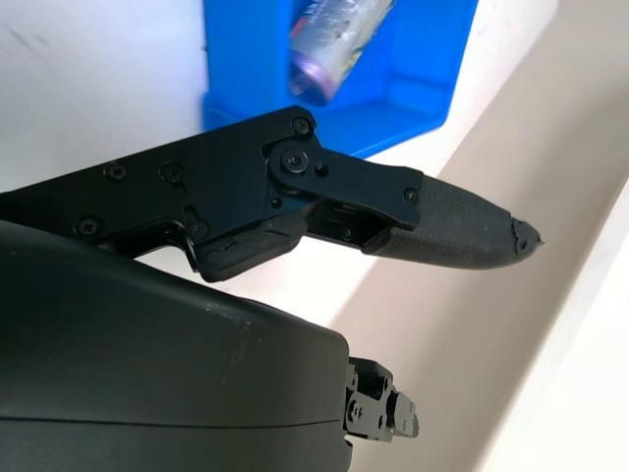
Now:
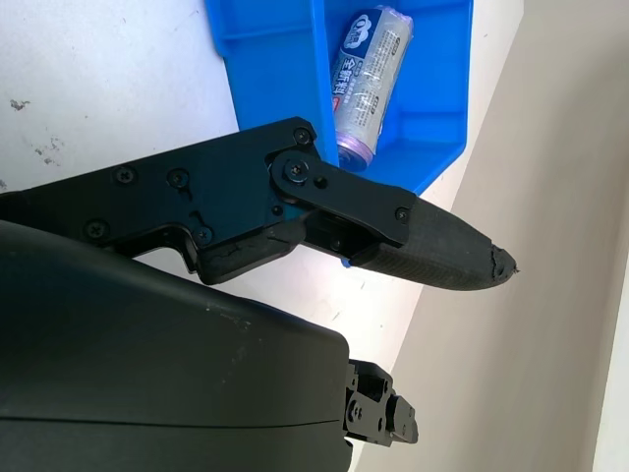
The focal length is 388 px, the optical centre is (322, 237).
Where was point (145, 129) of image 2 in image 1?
[86, 0]
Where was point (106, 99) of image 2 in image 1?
out of view
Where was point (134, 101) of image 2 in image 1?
out of view
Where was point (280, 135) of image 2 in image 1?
on the gripper
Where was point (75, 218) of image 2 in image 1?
on the gripper
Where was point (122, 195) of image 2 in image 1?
on the gripper
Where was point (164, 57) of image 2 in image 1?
out of view
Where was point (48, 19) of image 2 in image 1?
out of view
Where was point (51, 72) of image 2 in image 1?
out of view
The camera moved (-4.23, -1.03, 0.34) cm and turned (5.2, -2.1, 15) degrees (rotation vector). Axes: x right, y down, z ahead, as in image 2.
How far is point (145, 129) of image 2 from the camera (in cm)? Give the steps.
In image 1: (86, 0)
Lens distortion: small
With the camera's turn undone = (86, 0) rotated by (-5.2, 2.1, -15) degrees = (69, 112)
Shift in x = 69 - 145 = -76 px
Pixels from centre = 69 - 322 = -253 px
Depth = (focal length * move right - pixels from centre * move ahead) / shift = (388 * (-4.23) - (-253) * 0.34) / (-76) = (-1641.24 - (-86.02)) / (-76) = -1555.22 / (-76) = 20.5 cm
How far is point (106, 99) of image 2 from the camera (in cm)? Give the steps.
In image 1: out of view, so can't triangulate
Depth by eye ~ 18.0 cm
